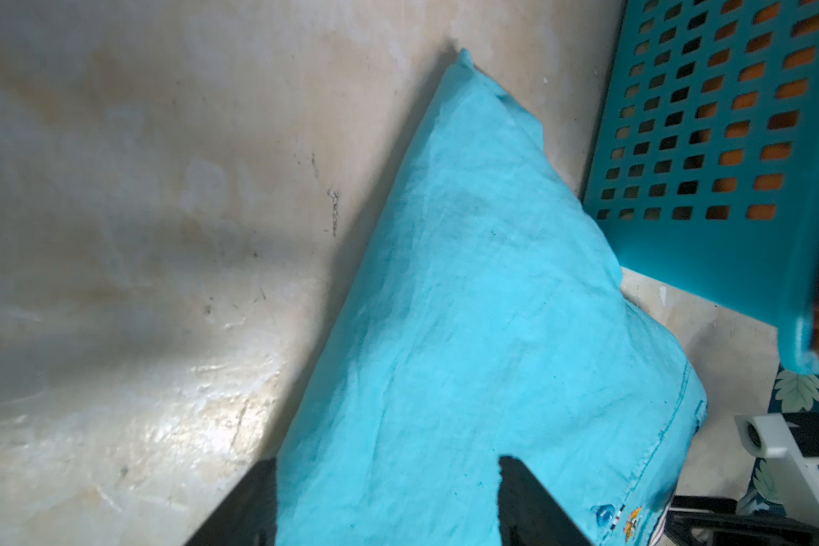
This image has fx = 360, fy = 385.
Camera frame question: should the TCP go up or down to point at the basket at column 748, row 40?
up

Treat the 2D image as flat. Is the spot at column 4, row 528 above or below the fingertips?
below

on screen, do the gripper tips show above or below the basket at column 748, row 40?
below

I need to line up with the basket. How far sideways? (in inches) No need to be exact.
right by 6 inches

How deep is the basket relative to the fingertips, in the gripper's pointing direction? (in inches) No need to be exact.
4 inches

